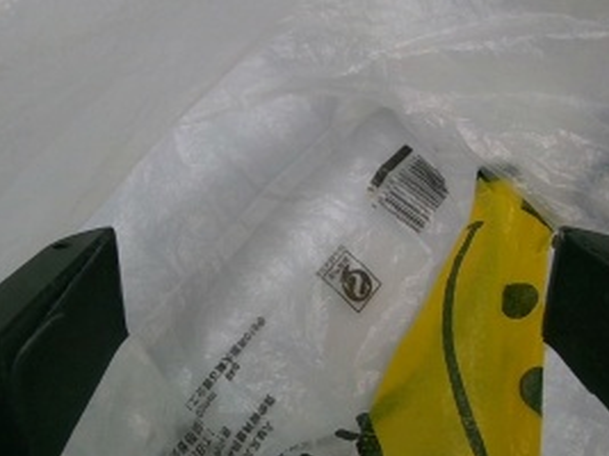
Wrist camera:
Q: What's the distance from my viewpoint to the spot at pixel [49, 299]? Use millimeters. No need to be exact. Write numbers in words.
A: sixty-seven millimetres
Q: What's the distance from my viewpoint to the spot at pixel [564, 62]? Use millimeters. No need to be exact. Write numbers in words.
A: two hundred thirty-six millimetres
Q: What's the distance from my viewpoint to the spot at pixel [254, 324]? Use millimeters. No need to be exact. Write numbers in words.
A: one hundred sixty-two millimetres
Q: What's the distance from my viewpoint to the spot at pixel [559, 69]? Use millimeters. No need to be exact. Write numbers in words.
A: two hundred thirty-five millimetres
